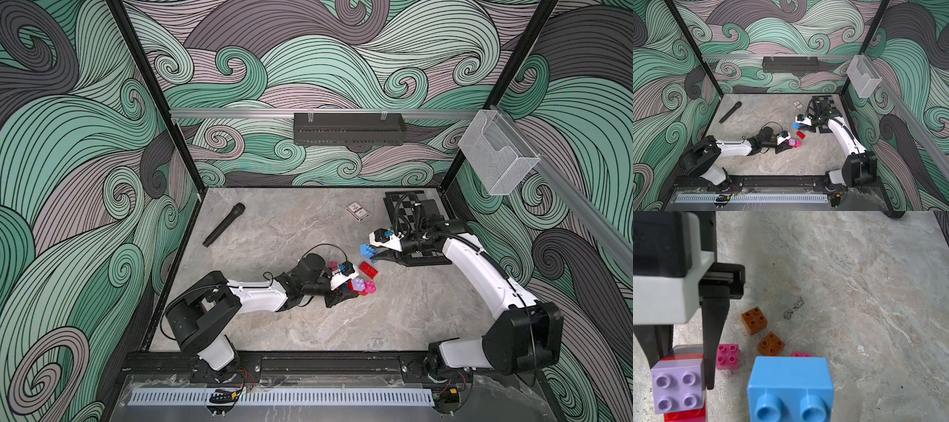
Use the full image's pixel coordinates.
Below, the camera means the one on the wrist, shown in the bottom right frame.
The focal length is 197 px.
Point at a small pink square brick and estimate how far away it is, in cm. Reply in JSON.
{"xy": [727, 356], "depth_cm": 28.9}
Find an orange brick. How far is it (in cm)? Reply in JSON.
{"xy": [754, 320], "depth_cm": 31.7}
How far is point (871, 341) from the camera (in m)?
0.36
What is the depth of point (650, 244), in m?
0.08
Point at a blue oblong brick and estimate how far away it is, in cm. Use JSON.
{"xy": [789, 386], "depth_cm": 7.7}
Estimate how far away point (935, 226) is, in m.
0.55
